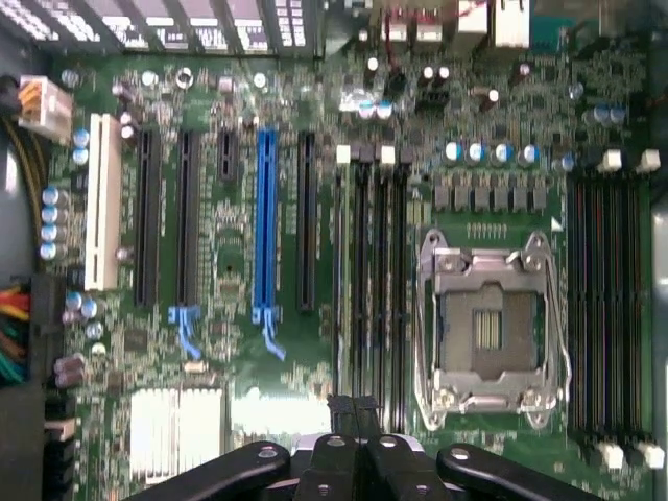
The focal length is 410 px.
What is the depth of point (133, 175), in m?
0.22
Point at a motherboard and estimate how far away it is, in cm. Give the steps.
Location: (314, 262)
Opposite edges: (44, 259), (649, 258)
Apparent size = sqrt((649 - 44)**2 + (259 - 258)**2) = 605 px
Actual size ~ 32.5 cm
Depth = focal length * actual size / apparent size = 410 * 32.5 / 605 = 22.0 cm
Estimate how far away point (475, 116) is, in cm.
22.4
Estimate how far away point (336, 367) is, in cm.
21.6
